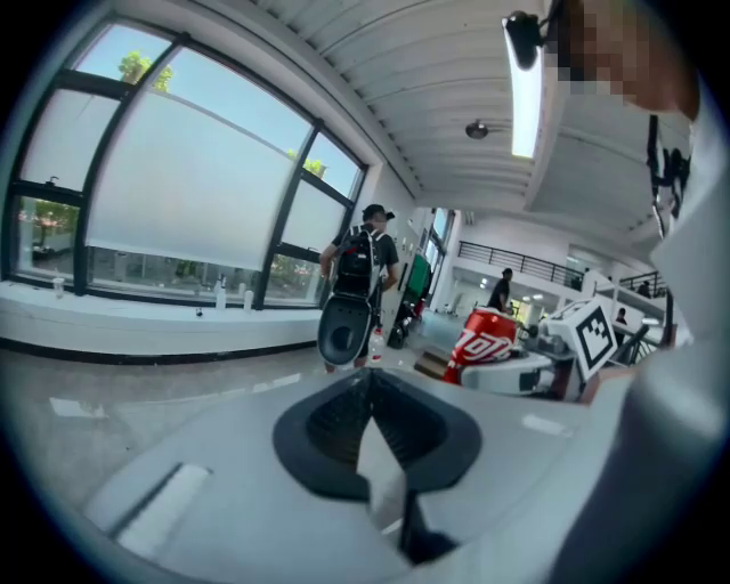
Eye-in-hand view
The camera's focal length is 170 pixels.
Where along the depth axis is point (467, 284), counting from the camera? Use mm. 3990 mm.
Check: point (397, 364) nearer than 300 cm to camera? Yes.
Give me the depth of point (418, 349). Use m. 2.713 m.
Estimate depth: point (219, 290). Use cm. 120.3 cm.
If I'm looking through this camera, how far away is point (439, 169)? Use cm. 208.8 cm.
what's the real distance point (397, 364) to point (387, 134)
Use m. 2.920 m.
